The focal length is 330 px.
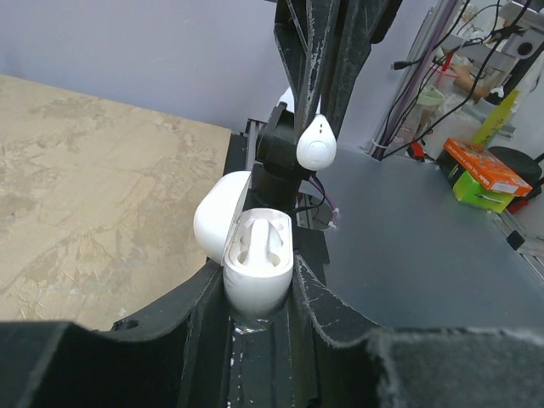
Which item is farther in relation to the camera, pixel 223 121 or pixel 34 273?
pixel 223 121

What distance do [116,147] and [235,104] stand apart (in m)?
0.28

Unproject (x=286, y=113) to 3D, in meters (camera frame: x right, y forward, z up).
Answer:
(0.012, 0.423, 0.119)

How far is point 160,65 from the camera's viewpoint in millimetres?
657

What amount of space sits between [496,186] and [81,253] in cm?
72.2

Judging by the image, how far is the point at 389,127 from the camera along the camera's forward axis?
73.3cm

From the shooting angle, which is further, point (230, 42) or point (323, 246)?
point (230, 42)

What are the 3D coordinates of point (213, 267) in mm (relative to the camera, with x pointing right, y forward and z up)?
(-23, 119, -22)

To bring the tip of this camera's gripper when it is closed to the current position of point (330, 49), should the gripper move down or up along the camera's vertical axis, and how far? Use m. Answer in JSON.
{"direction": "up", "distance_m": 0.086}

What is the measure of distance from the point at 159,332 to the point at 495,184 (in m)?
0.75

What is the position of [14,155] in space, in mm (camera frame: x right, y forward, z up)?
(-367, 456, 72)

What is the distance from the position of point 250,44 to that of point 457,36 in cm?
40.6

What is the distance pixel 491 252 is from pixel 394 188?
0.21 metres

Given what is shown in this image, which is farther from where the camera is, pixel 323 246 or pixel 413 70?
pixel 413 70

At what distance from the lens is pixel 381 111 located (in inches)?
28.76

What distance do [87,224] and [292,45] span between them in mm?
344

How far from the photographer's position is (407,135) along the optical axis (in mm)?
767

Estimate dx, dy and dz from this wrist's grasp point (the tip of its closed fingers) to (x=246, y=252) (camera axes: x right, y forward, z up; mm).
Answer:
(-2, -33, 8)

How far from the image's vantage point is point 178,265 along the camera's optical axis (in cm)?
38.7

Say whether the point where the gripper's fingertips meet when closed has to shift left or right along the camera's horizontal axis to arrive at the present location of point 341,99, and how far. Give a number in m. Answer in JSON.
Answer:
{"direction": "right", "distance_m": 0.034}

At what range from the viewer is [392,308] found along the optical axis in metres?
0.42

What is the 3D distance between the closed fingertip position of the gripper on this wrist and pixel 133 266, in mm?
272

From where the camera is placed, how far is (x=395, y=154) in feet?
2.63

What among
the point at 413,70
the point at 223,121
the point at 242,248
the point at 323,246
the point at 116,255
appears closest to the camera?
the point at 242,248

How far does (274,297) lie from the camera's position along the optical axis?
11.1cm

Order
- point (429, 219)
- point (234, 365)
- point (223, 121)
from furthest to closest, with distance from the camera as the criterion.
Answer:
1. point (223, 121)
2. point (429, 219)
3. point (234, 365)

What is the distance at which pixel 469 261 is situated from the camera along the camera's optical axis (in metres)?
0.54
